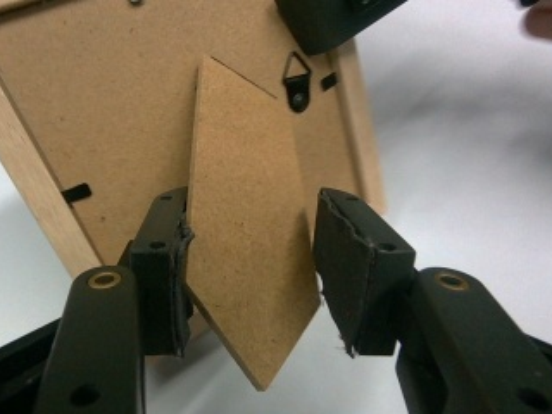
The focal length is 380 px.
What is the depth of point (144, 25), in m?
0.100
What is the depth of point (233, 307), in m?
0.074
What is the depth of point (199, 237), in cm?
7.7
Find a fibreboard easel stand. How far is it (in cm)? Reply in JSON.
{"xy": [247, 233], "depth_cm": 8.5}
